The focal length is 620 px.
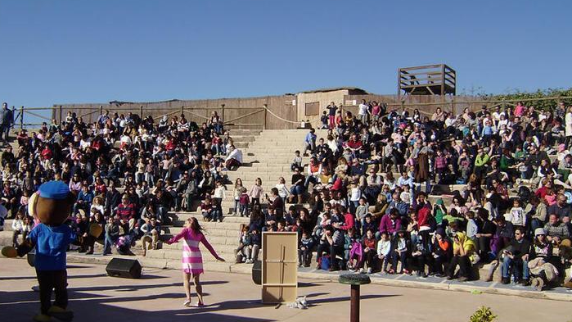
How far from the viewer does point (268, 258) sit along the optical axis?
10.7m

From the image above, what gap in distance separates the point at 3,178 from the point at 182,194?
27.3 feet

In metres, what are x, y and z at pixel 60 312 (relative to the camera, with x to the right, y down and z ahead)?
(-3.21, 2.16, 8.71)

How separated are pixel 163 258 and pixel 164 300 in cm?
548

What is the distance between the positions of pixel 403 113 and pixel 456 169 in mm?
4680

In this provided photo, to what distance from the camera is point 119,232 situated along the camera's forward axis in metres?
17.1

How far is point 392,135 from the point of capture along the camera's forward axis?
755 inches

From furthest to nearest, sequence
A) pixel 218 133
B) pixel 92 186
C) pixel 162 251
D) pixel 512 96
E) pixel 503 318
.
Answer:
pixel 512 96 → pixel 218 133 → pixel 92 186 → pixel 162 251 → pixel 503 318

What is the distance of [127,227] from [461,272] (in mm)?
9192

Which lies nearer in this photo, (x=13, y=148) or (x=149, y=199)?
(x=149, y=199)

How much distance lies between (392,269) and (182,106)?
58.5ft

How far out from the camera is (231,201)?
62.9ft

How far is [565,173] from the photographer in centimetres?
1580

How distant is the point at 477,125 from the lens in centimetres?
1937

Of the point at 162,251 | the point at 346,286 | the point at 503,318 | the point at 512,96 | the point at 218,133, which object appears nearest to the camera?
the point at 503,318

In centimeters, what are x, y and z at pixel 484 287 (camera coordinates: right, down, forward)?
(393, 252, 1234)

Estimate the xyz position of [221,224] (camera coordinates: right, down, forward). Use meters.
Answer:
(-1.84, 1.82, 17.53)

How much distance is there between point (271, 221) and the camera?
49.3 feet

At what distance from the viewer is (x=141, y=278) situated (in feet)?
44.0

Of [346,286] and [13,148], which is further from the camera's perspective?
[13,148]

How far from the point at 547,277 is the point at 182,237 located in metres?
7.12

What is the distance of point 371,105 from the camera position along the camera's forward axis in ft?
73.0

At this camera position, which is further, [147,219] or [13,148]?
[13,148]
